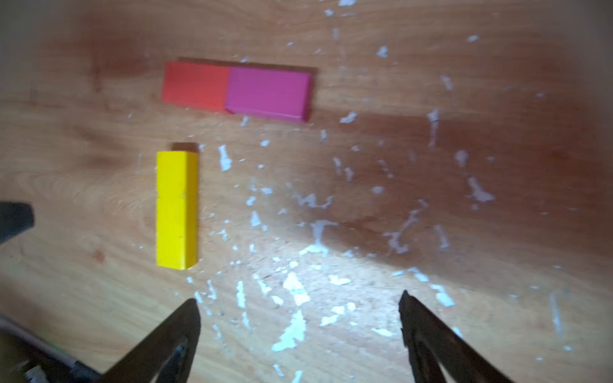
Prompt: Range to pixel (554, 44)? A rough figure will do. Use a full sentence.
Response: The distance from the camera to pixel (554, 44) comes out to 12 cm.

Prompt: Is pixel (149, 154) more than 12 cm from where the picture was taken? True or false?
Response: true

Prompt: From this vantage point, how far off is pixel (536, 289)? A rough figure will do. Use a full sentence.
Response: The distance from the camera to pixel (536, 289) comes out to 12 cm.

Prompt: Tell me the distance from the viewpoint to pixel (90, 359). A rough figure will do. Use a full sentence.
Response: The distance from the camera to pixel (90, 359) comes out to 23 cm.

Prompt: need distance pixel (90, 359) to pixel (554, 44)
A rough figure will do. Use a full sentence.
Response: Pixel (90, 359) and pixel (554, 44) are 45 cm apart.

